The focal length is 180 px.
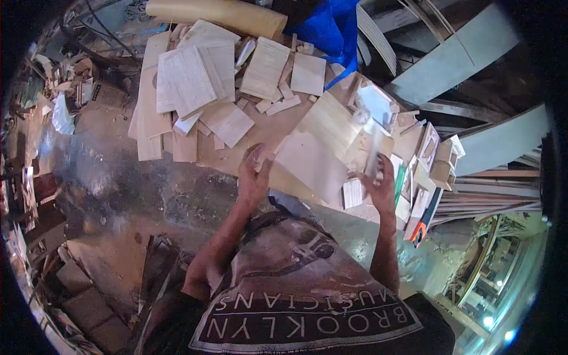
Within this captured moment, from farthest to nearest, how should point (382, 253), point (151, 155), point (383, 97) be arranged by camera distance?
point (383, 97) → point (151, 155) → point (382, 253)

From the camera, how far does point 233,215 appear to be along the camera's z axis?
14.74 inches

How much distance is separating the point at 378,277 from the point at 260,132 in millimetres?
521

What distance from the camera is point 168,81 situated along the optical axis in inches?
15.27

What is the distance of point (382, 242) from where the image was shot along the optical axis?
0.361m

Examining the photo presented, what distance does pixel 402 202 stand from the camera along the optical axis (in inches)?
27.63

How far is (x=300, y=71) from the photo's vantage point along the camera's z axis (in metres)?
0.512

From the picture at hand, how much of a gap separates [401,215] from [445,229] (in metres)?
2.534

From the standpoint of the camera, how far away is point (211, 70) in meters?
0.407

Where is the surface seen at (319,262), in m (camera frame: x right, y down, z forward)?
(0.069, 0.138, 0.273)

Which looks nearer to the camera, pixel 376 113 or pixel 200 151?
pixel 200 151

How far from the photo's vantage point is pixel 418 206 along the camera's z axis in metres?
0.714

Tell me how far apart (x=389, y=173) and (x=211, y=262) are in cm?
45.9

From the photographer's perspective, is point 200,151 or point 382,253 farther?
point 200,151

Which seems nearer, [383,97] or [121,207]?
[383,97]

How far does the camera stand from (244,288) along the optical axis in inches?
8.07

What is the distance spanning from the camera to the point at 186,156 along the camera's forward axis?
1.628 ft

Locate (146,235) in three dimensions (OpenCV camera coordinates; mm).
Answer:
(-1154, 495, 1240)

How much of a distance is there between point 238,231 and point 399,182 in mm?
688

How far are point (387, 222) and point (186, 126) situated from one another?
588mm

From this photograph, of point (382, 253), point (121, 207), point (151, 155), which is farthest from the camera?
point (121, 207)

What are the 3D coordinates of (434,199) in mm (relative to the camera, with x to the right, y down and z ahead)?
(943, 119, 777)

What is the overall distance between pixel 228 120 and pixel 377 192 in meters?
0.446
